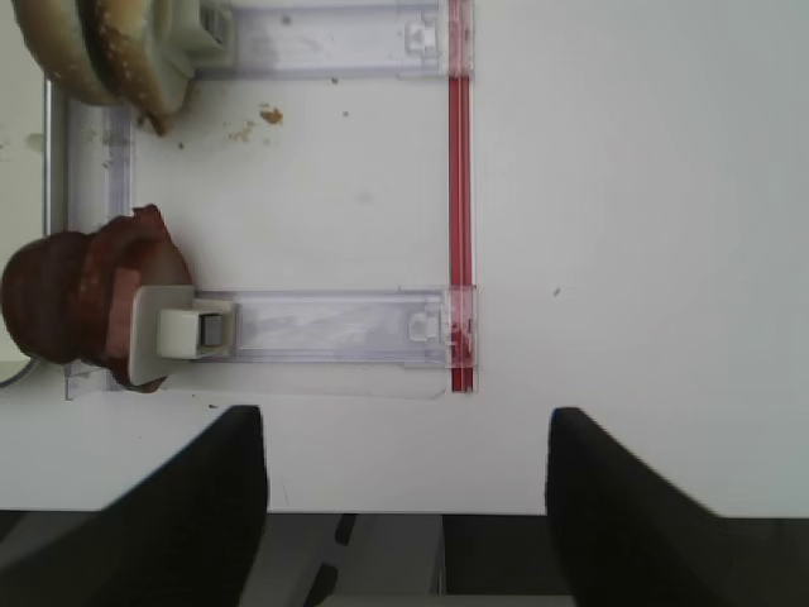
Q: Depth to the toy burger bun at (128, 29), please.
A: Around 21.6 centimetres.
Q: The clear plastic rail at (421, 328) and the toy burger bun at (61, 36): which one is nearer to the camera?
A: The toy burger bun.
